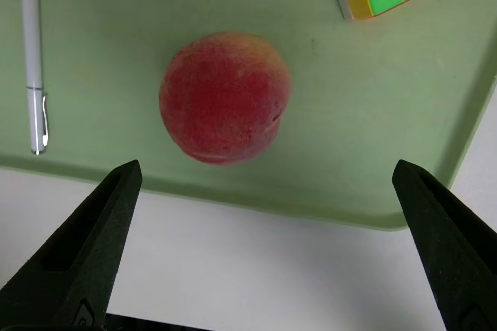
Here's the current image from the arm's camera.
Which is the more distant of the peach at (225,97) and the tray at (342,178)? tray
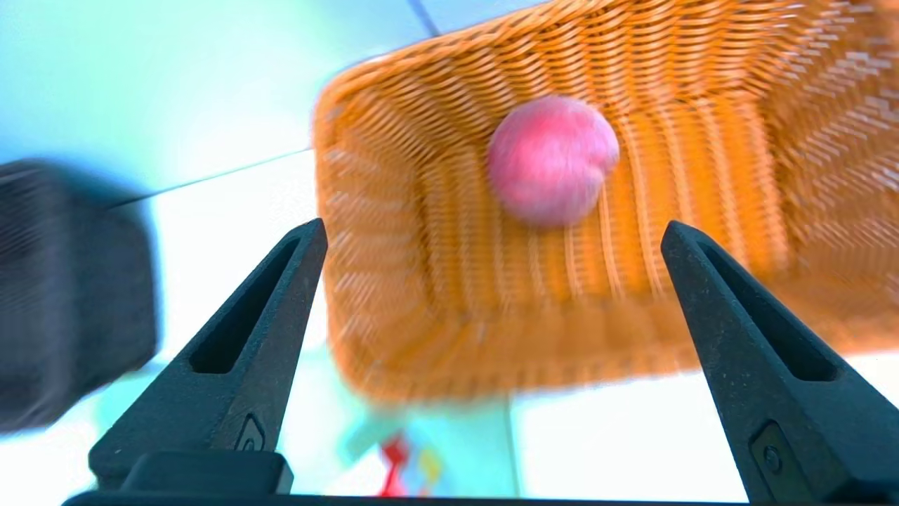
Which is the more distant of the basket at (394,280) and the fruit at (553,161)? basket
